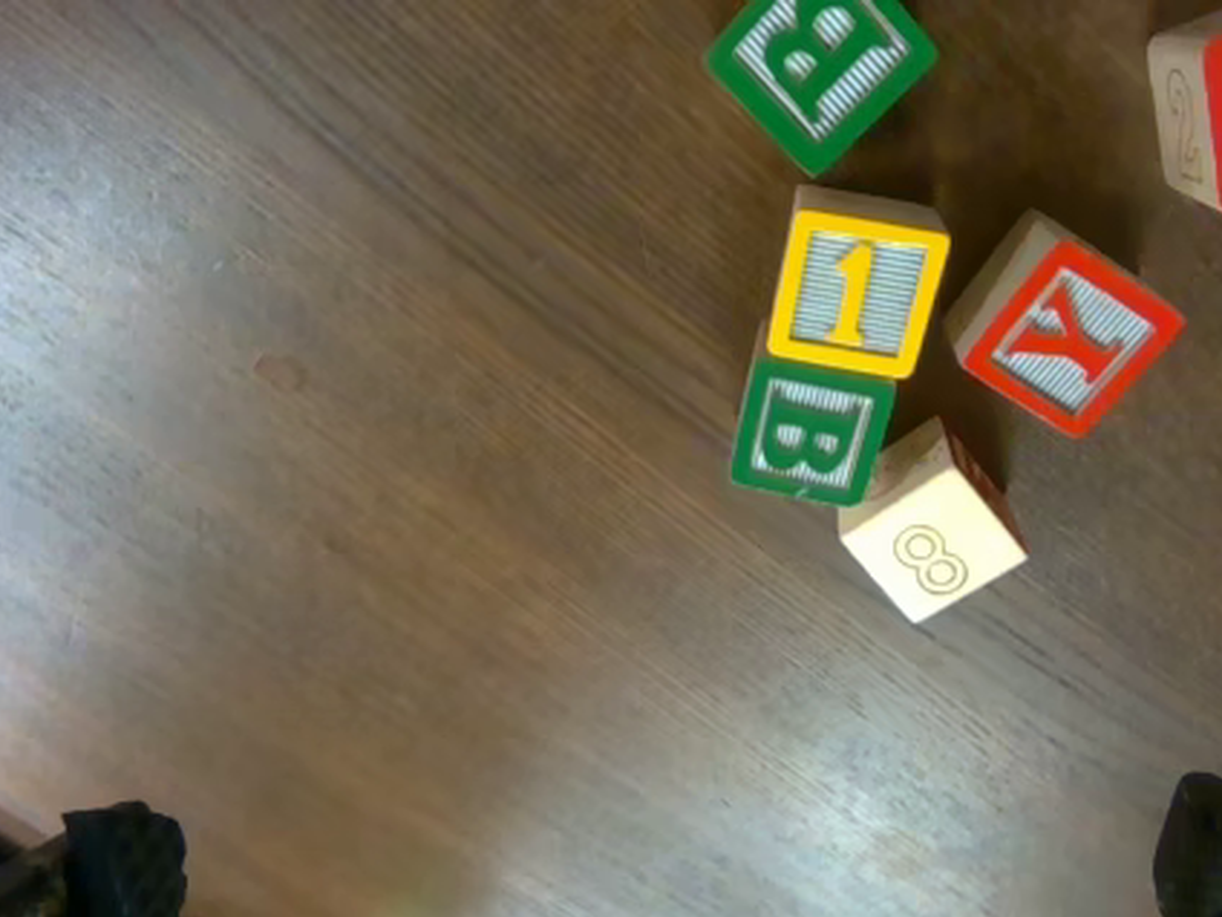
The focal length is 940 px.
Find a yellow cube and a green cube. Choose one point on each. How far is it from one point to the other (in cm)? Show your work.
Yellow cube: at (866, 243), depth: about 18.0 cm
Green cube: at (817, 408), depth: about 19.7 cm
Difference across the image: about 3.0 cm
Depth difference = 19.7 - 18.0 = 1.7 cm
Total distance = sqrt(difference across the image^2 + depth difference^2) = sqrt(3.0^2 + 1.7^2) = 3.4 cm
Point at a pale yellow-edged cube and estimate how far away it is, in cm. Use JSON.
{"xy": [932, 529], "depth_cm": 20.6}
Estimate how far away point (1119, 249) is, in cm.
20.1
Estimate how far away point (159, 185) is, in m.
0.231
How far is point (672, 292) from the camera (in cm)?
22.2
